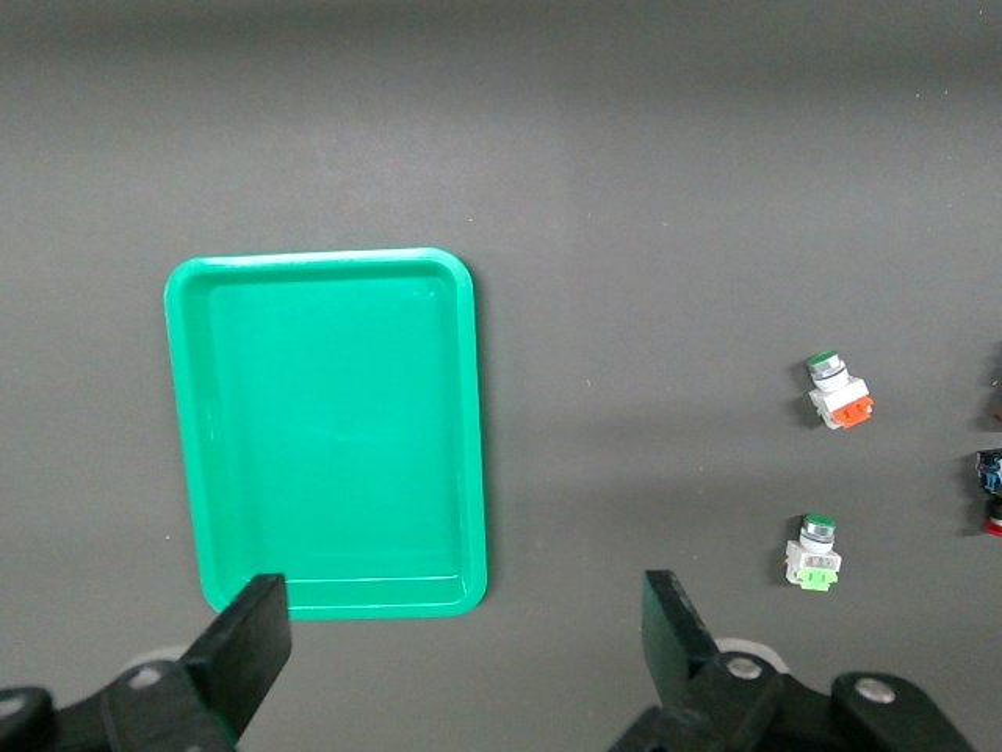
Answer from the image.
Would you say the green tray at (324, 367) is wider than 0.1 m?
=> Yes.
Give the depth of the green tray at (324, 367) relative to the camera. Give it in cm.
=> 54.9 cm.
